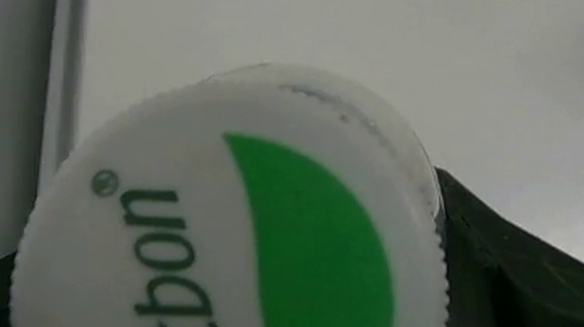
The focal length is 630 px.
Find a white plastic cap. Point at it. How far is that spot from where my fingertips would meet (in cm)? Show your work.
Where the fingertips would meet: pixel (298, 184), depth: about 14.9 cm
White plastic cap: pixel (229, 282), depth: about 6.2 cm
Ahead = object depth - fingertip depth = 6.2 - 14.9 = -8.7 cm
Right of the fingertips: about -0.3 cm
Down from the fingertips: about -0.1 cm
Straight-line distance = sqrt(ahead^2 + right^2 + down^2) = sqrt((-8.7)^2 + (-0.3)^2 + (-0.1)^2) = 8.7 cm
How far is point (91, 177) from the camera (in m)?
0.064
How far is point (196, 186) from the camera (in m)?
0.063
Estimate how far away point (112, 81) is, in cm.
39.1
